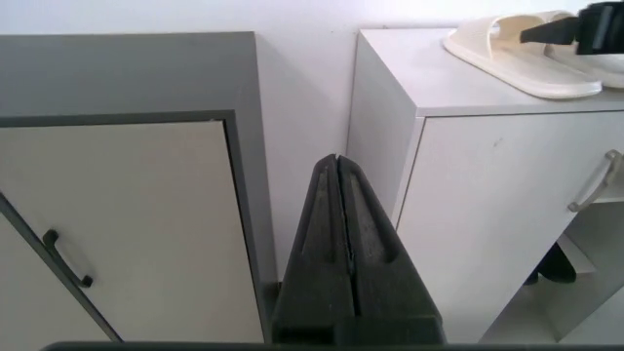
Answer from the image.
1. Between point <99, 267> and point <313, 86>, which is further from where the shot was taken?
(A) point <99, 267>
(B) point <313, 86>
(B) point <313, 86>
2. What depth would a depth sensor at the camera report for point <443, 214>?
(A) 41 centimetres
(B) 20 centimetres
(A) 41 centimetres
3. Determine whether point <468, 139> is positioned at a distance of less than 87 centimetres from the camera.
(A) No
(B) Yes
(B) Yes
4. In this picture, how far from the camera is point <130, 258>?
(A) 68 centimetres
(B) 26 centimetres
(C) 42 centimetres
(C) 42 centimetres
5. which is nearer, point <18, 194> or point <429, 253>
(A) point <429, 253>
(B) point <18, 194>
(B) point <18, 194>
